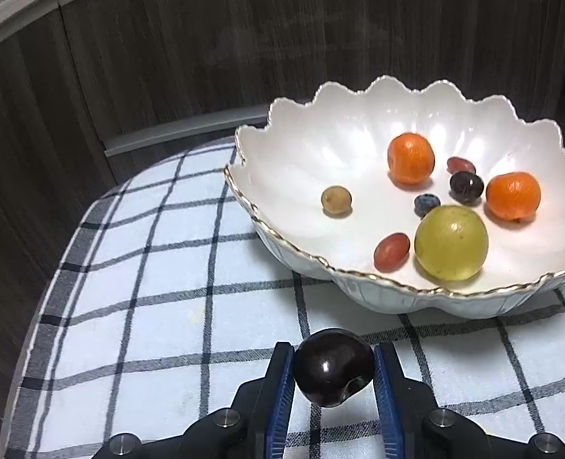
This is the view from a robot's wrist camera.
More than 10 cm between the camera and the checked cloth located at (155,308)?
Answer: yes
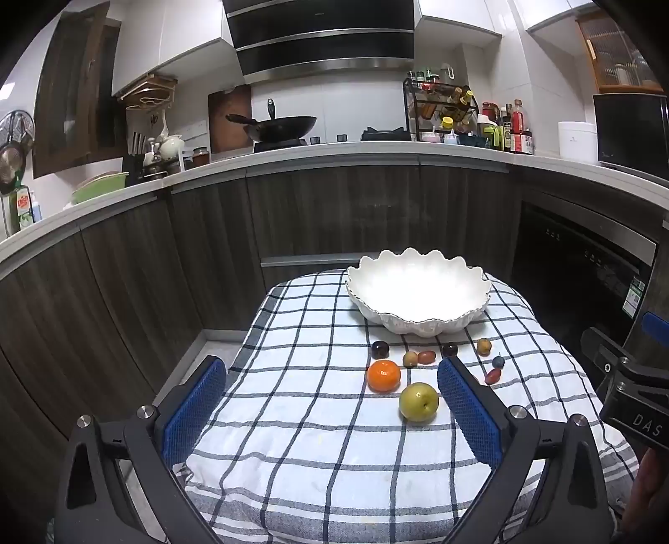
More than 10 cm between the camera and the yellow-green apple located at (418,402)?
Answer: yes
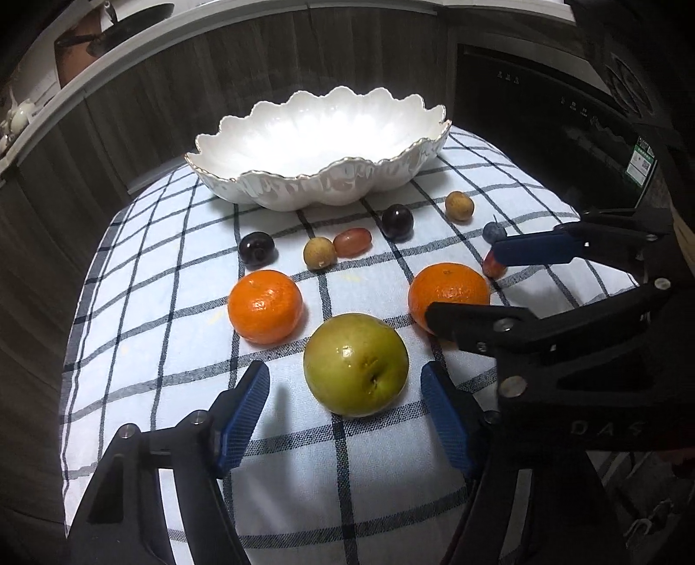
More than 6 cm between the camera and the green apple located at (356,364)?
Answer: yes
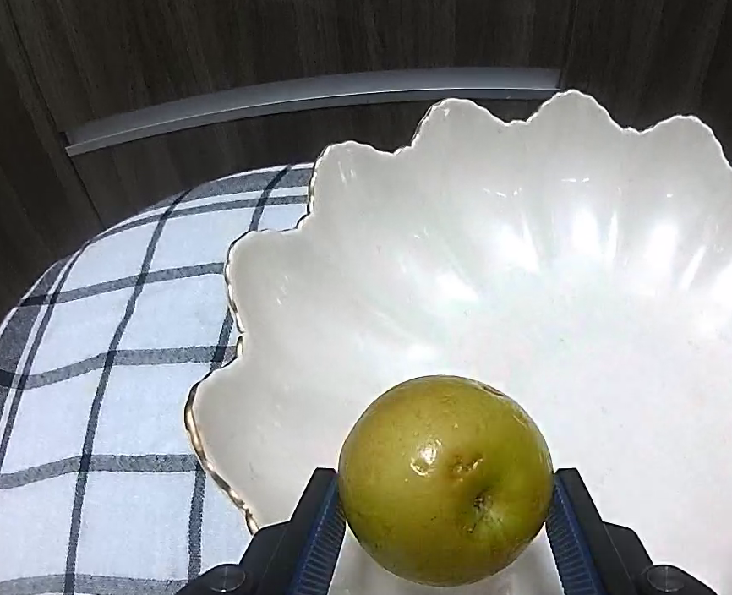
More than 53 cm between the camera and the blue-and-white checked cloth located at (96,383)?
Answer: no
